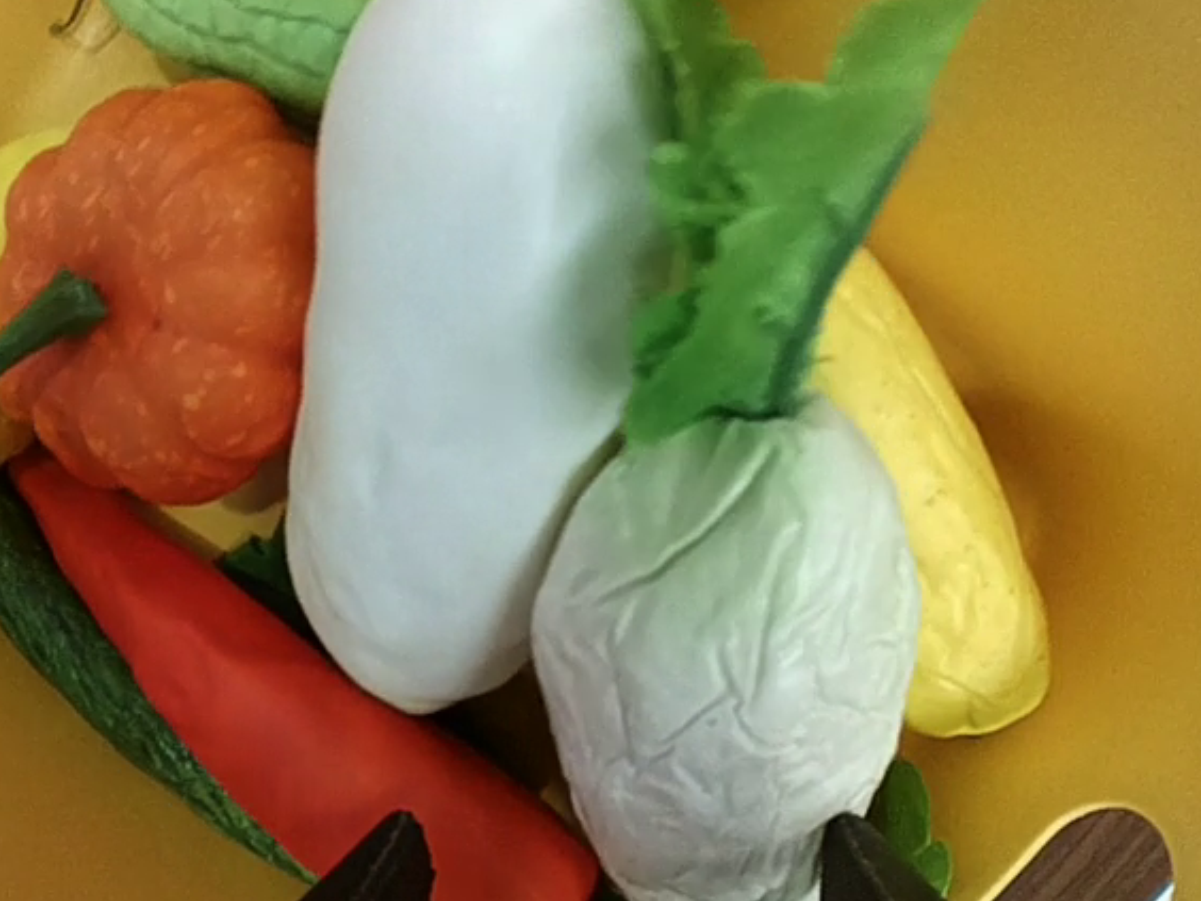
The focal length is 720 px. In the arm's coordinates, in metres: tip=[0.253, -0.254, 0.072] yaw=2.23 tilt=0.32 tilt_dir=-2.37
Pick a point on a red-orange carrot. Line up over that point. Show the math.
Red-orange carrot: pixel (277, 729)
Where the gripper would land: (623, 855)
Offset right in the image ≈ -0.065 m
Offset up in the image ≈ 0.005 m
Image right, in the arm's axes = (cos(yaw), sin(yaw)) = (cos(2.23), sin(2.23)) = (-0.612, 0.790)
Image up, in the arm's axes = (-sin(yaw), cos(yaw)) = (-0.790, -0.612)
Move = offset right × image right + offset up × image up = -0.065 × (-0.612, 0.790) + 0.005 × (-0.790, -0.612) = (0.036, -0.054) m
New position = tip + move = (0.253, -0.254) + (0.036, -0.054) = (0.289, -0.308) m
Distance to move = √(0.036² + (-0.054)²) = 0.065 m
Lined up before moving (within 0.02 m)? 0.065 ≥ 0.02, so no
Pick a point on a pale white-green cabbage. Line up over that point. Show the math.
Pale white-green cabbage: pixel (737, 654)
Where the gripper would land: (623, 855)
Offset right in the image ≈ 0.013 m
Offset up in the image ≈ 0.036 m
Image right, in the arm's axes = (cos(yaw), sin(yaw)) = (cos(2.23), sin(2.23)) = (-0.612, 0.790)
Image up, in the arm's axes = (-sin(yaw), cos(yaw)) = (-0.790, -0.612)
Move = offset right × image right + offset up × image up = 0.013 × (-0.612, 0.790) + 0.036 × (-0.790, -0.612) = (-0.036, -0.012) m
New position = tip + move = (0.253, -0.254) + (-0.036, -0.012) = (0.217, -0.266) m
Distance to move = √((-0.036)² + (-0.012)²) = 0.038 m
Lined up before moving (within 0.02 m)? 0.038 ≥ 0.02, so no
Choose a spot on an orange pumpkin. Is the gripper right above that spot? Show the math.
Orange pumpkin: pixel (160, 290)
Where the gripper would land: (623, 855)
Offset right in the image ≈ -0.073 m
Offset up in the image ≈ 0.082 m
Image right, in the arm's axes = (cos(yaw), sin(yaw)) = (cos(2.23), sin(2.23)) = (-0.612, 0.790)
Image up, in the arm's axes = (-sin(yaw), cos(yaw)) = (-0.790, -0.612)
Move = offset right × image right + offset up × image up = -0.073 × (-0.612, 0.790) + 0.082 × (-0.790, -0.612) = (-0.020, -0.108) m
New position = tip + move = (0.253, -0.254) + (-0.020, -0.108) = (0.233, -0.362) m
Distance to move = √((-0.020)² + (-0.108)²) = 0.110 m
Lined up (within 0.02 m)? 0.110 ≥ 0.02, so no
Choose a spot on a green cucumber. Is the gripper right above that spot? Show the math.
Green cucumber: pixel (47, 610)
Where the gripper would land: (623, 855)
Offset right in the image ≈ -0.136 m
Offset up in the image ≈ 0.019 m
Image right, in the arm's axes = (cos(yaw), sin(yaw)) = (cos(2.23), sin(2.23)) = (-0.612, 0.790)
Image up, in the arm's axes = (-sin(yaw), cos(yaw)) = (-0.790, -0.612)
Move = offset right × image right + offset up × image up = -0.136 × (-0.612, 0.790) + 0.019 × (-0.790, -0.612) = (0.068, -0.119) m
New position = tip + move = (0.253, -0.254) + (0.068, -0.119) = (0.321, -0.373) m
Distance to move = √(0.068² + (-0.119)²) = 0.137 m
Lined up (within 0.02 m)? 0.137 ≥ 0.02, so no
